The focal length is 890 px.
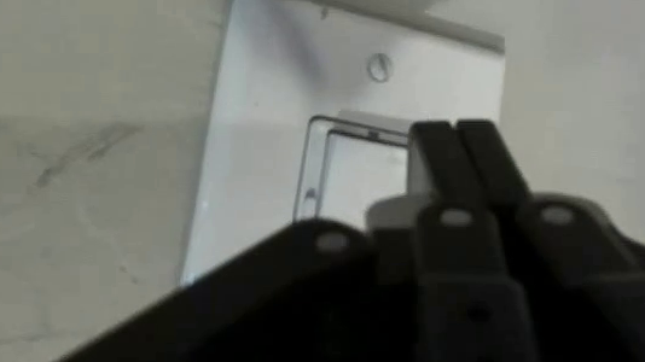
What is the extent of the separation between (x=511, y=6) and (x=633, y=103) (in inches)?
2.09

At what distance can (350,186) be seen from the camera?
21.8 cm

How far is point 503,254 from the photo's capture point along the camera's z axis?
122 millimetres

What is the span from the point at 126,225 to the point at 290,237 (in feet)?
0.27

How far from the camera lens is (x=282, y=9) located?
210 mm

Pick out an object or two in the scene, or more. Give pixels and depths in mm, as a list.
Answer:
- light switch [355, 164]: 219 mm

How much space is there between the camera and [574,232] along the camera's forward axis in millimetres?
126

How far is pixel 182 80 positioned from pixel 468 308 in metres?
0.12

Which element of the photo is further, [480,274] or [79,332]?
[79,332]

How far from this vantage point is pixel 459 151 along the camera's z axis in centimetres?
15.4

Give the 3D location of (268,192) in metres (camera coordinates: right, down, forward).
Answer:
(-0.013, 0.003, 0.209)

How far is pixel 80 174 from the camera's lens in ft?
0.62

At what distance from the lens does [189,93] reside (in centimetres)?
20.2

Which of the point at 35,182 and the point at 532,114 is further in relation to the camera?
the point at 532,114

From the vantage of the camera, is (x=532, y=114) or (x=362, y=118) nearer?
(x=362, y=118)

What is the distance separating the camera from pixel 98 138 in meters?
0.19

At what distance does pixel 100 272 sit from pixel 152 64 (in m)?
0.05

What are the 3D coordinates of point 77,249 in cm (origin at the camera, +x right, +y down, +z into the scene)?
(-5.3, 1.5, 19.1)
